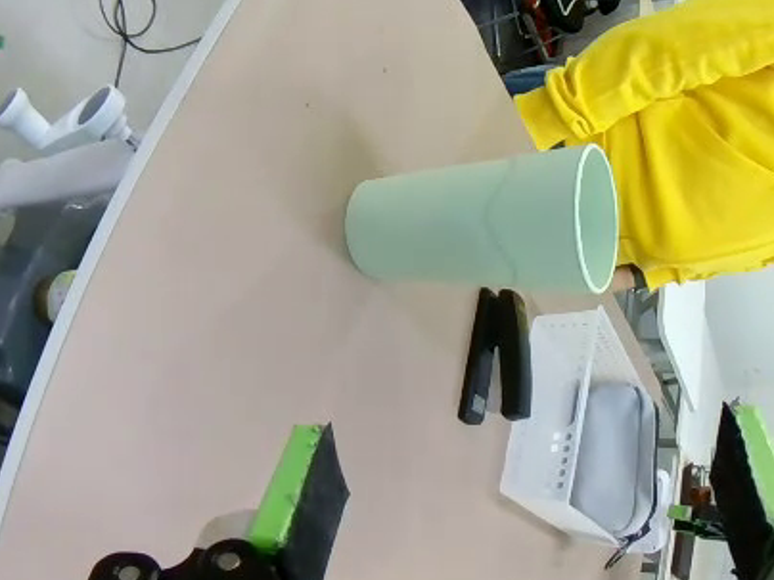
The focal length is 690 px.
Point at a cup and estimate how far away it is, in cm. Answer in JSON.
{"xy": [476, 217], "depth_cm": 39.3}
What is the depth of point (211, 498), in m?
0.326
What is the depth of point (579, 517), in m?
0.668
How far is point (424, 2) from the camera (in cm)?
54.9
